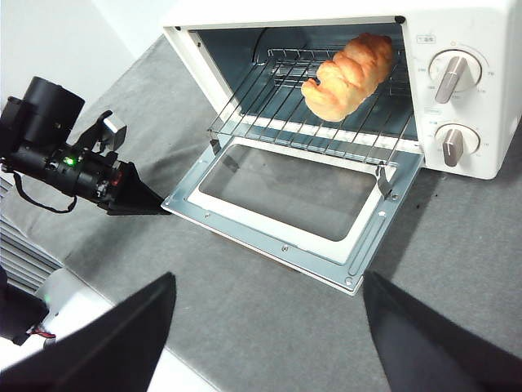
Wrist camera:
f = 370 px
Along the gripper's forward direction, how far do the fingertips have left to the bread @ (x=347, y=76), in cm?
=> Something like 28.9 centimeters.
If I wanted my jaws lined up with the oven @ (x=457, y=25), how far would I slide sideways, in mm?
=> Best guess: 125 millimeters right.
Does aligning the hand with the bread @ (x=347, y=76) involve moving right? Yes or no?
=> yes
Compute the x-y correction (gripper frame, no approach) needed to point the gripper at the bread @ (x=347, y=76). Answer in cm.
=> The gripper should go 8.1 centimeters right and 4.9 centimeters up.
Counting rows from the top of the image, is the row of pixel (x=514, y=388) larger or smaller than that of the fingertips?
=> The row number is larger for pixel (x=514, y=388).
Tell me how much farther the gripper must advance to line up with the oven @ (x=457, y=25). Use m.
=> 0.164 meters.
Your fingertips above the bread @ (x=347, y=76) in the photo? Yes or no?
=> No.
